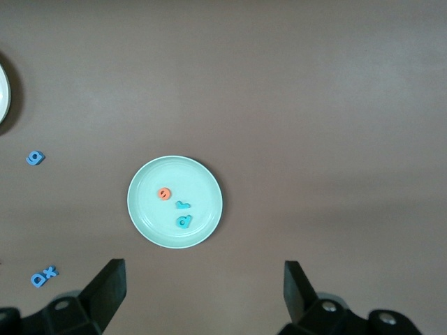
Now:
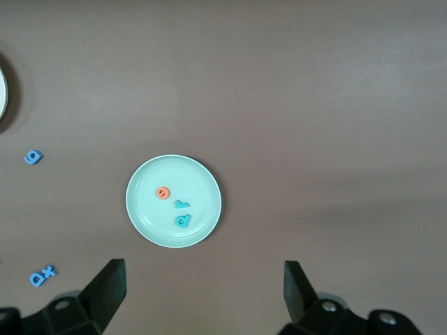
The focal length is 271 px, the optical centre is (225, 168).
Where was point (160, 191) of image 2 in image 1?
[162, 192]
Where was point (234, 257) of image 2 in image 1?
[235, 258]
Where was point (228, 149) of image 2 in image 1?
[229, 150]
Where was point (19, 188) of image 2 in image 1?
[21, 188]
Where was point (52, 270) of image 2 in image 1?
[53, 271]
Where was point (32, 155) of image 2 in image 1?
[34, 156]
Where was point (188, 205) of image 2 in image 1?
[190, 206]
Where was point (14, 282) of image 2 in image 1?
[15, 282]
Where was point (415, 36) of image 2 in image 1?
[415, 38]
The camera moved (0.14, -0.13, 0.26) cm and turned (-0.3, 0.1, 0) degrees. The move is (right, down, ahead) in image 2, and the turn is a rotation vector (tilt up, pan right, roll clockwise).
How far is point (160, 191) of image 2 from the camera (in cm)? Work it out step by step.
Same point in image 1: (162, 192)
Lens distortion: small
With the camera's turn undone = (162, 192) rotated by (0.3, -0.1, 0) degrees = (162, 191)
Disparity in x = 162 - 160 = 2 px, too small to triangulate
Estimated depth ~ 57.1 cm
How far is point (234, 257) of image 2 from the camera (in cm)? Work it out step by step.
Same point in image 1: (235, 258)
Lens distortion: small
With the camera's turn undone = (235, 258) rotated by (0.3, -0.1, 0) degrees = (235, 256)
Disparity in x = 235 - 234 = 1 px, too small to triangulate
Estimated depth ~ 59.7 cm
